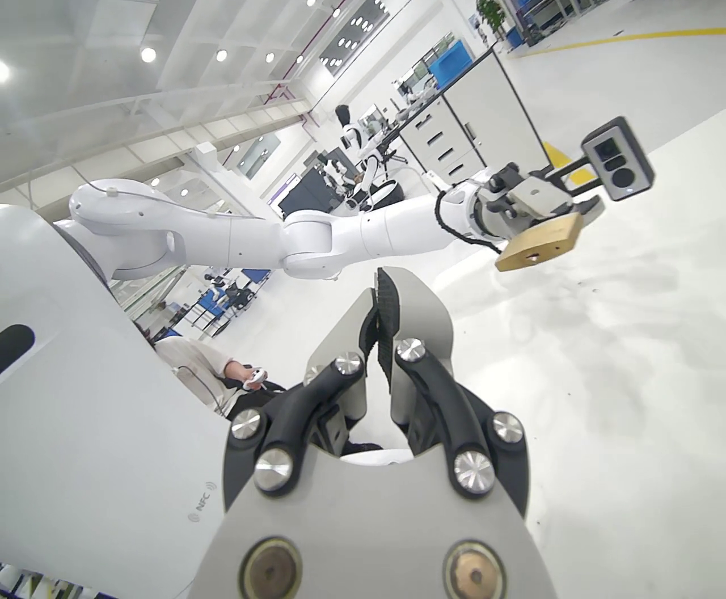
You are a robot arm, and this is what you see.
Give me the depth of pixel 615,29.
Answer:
It's roughly 270.0 centimeters from the lens.
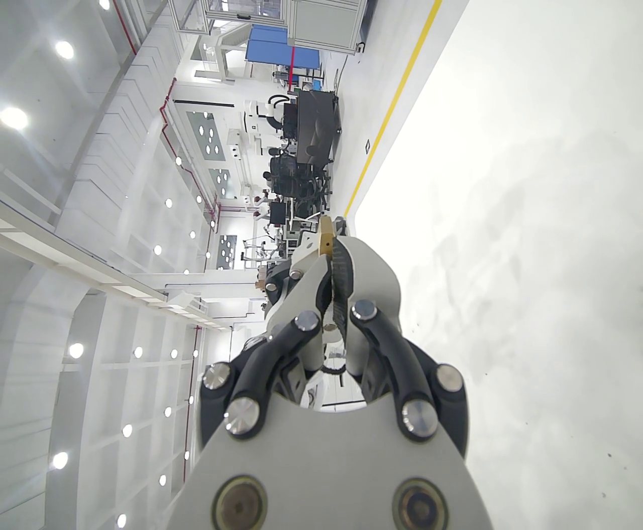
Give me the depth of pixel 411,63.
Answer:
It's roughly 167.5 centimeters from the lens.
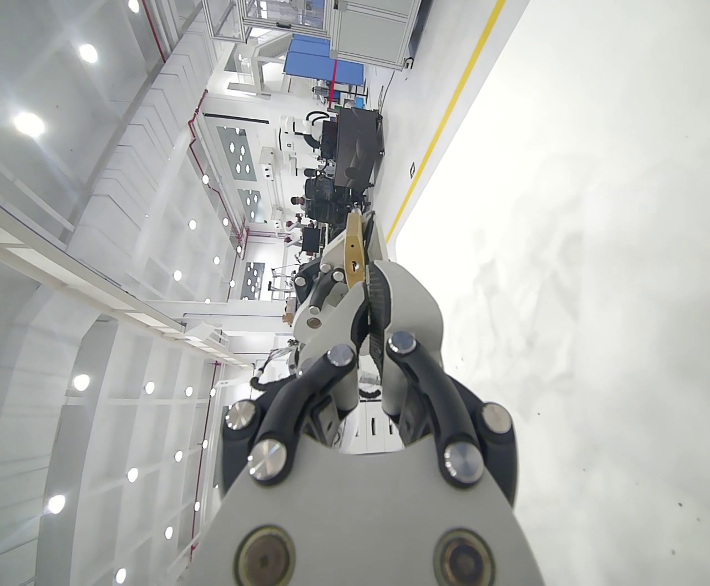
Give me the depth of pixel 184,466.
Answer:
It's roughly 483.4 centimeters from the lens.
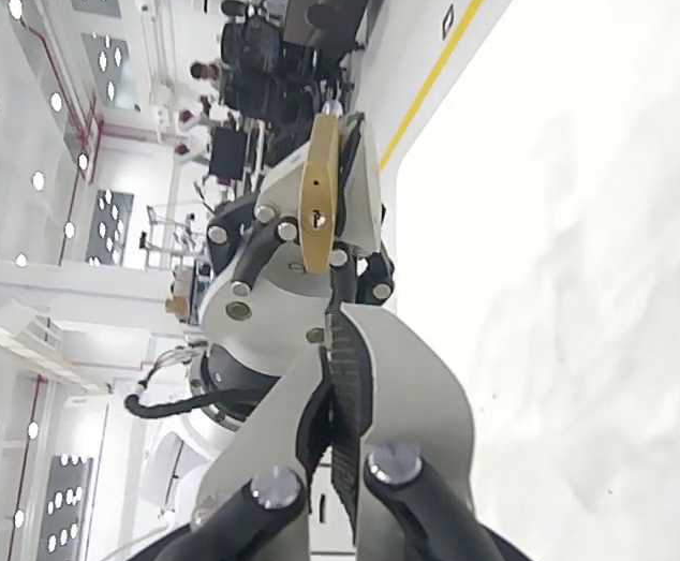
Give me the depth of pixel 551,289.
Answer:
It's roughly 38.3 centimeters from the lens.
